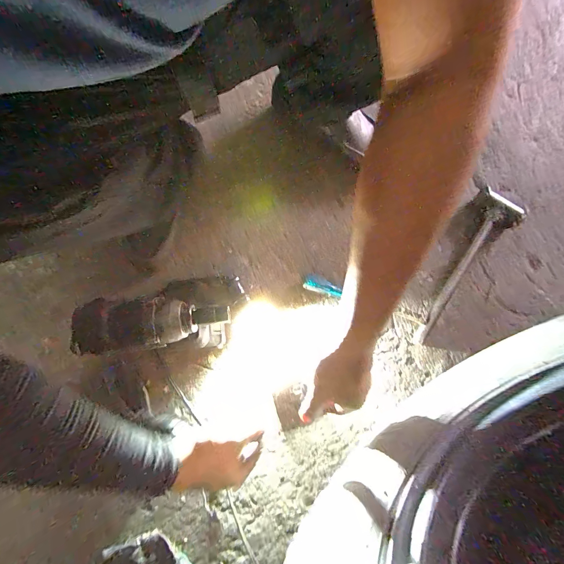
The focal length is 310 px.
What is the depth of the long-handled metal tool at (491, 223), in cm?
61.0
